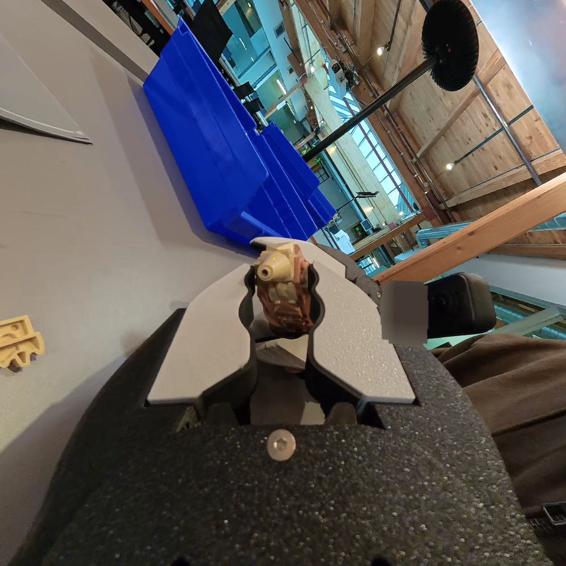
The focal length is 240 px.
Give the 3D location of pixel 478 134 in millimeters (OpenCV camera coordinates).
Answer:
(2928, -2219, 3550)

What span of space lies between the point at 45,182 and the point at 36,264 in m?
0.064

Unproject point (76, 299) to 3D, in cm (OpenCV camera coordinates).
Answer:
(-11.1, 0.9, 12.7)

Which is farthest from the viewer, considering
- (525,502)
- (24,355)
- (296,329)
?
(525,502)

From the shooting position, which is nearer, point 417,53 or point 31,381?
point 31,381

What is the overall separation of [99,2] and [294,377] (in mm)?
660

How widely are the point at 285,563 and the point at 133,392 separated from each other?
0.167ft

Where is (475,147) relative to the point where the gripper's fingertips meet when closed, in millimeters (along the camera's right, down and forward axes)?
(2987, -2089, 3542)

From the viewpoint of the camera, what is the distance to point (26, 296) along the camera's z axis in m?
0.110

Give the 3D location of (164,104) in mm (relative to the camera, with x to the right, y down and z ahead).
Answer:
(-164, -247, 330)

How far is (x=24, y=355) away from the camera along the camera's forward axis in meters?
0.097

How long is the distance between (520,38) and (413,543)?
257.3 centimetres

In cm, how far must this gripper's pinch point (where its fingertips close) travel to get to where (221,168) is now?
20.0

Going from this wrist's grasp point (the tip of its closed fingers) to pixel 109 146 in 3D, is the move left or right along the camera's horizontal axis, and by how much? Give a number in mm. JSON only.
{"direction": "left", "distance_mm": 159}

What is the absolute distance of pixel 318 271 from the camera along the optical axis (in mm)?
116

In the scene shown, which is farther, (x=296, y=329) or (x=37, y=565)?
(x=296, y=329)

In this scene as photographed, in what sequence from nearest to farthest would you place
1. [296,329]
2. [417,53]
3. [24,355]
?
[24,355]
[296,329]
[417,53]

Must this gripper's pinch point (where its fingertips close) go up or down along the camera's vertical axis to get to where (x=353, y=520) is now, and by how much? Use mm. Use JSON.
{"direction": "down", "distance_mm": 50}

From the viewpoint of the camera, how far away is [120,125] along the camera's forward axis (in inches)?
9.93

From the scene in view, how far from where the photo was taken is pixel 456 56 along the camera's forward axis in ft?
3.923

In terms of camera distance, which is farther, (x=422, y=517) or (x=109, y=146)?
(x=109, y=146)

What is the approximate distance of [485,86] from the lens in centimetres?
298.9

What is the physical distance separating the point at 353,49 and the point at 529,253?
4994 mm

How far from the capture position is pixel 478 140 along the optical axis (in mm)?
3600

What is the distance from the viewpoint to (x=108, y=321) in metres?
0.136

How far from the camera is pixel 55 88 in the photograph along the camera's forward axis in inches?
7.76
